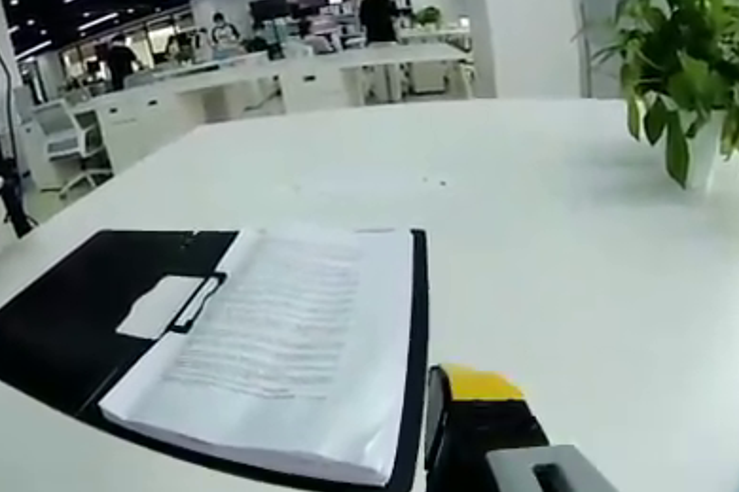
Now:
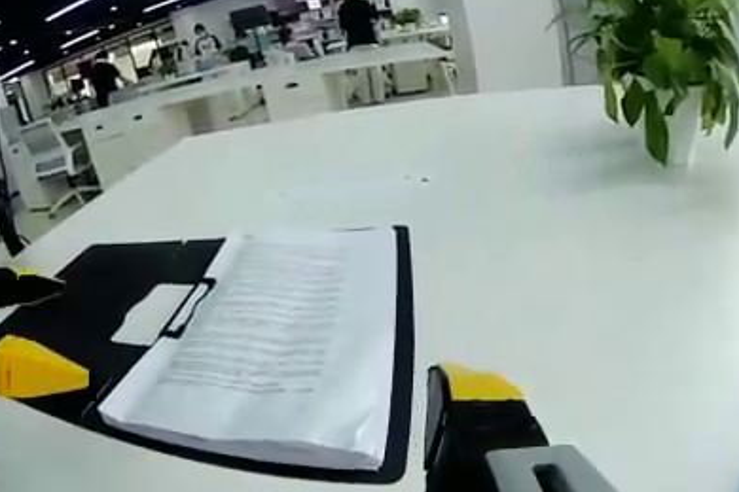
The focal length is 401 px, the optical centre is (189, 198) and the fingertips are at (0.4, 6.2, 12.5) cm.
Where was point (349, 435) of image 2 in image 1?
[358, 449]
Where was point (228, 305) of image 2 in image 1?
[238, 303]
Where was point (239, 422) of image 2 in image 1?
[246, 428]
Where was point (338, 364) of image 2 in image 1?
[350, 371]
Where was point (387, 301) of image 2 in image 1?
[402, 307]
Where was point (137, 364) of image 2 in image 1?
[142, 358]
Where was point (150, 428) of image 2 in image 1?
[153, 428]
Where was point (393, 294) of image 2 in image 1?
[408, 299]
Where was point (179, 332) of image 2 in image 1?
[186, 327]
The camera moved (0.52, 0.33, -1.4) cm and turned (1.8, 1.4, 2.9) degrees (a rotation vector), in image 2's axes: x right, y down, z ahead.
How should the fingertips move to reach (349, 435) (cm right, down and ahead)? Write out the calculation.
In image 1: (358, 449)
Lens distortion: too large to triangulate
Depth ≈ 19.9 cm
Right of the camera ≈ 9.7 cm
Down from the camera ≈ 14.4 cm
Offset = (right, down, depth) - fingertips = (9.7, 14.4, 19.9) - (0.4, 6.2, 12.5) = (9.3, 8.2, 7.4) cm
Would the fingertips close on that exact spot? no
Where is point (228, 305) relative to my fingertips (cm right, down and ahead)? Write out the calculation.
In image 1: (238, 303)
Lens distortion: small
Without the rotation = (238, 303) rotated by (-1.8, -1.4, -2.9) degrees = (234, 314)
Disparity in y = 314 - 305 = 9 px, too small to triangulate
Depth ≈ 38.1 cm
Right of the camera ≈ 3.8 cm
Down from the camera ≈ 10.4 cm
Offset = (right, down, depth) - fingertips = (3.8, 10.4, 38.1) - (0.4, 6.2, 12.5) = (3.4, 4.2, 25.6) cm
Would the fingertips close on that exact spot? no
